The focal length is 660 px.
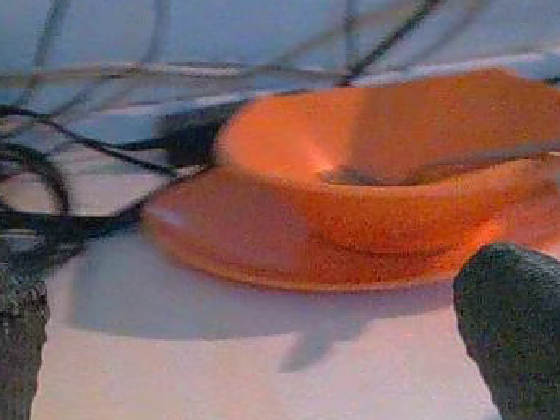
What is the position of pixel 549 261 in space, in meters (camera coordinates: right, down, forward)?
(0.036, 0.007, 0.091)

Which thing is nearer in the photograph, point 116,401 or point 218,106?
point 116,401

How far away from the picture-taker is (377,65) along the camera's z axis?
55.6 cm

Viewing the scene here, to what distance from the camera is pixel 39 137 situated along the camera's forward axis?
52.1 centimetres

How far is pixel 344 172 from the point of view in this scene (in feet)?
1.314

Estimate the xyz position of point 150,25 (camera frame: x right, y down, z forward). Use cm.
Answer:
(-10.3, -14.7, 51.8)

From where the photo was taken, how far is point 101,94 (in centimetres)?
53.2

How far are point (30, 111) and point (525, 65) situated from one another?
41.1 cm

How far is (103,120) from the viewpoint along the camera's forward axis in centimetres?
53.2

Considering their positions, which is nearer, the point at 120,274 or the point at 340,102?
the point at 120,274

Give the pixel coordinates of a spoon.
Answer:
[463,159]

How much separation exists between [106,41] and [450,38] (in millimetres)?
278

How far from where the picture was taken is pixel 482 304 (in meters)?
0.098

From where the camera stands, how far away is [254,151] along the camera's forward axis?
1.177ft

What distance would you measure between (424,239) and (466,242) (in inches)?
1.15

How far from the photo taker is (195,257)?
335 millimetres

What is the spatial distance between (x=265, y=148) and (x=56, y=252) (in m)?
0.135

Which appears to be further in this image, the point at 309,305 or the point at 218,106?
the point at 218,106
